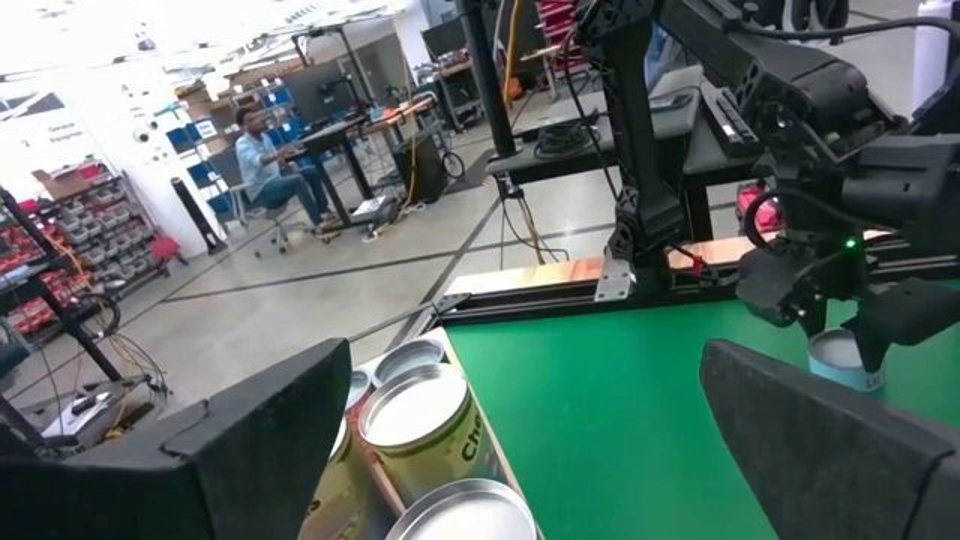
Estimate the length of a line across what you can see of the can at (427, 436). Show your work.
Physical span ≈ 5.8 cm
Endpoints: (380, 457), (478, 415)
Apparent span = √((478 − 380)² + (457 − 415)²) = 107 px
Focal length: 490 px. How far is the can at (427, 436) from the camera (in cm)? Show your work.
Depth = focal length × physical span / apparent span = 490 × 5.8 / 107 = 26.6 cm
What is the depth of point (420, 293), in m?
3.08
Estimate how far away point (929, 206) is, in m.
0.32
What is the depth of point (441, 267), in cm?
329.8
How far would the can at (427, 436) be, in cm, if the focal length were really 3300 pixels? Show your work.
Depth = focal length × physical span / apparent span = 3300 × 5.8 / 107 = 178.9 cm
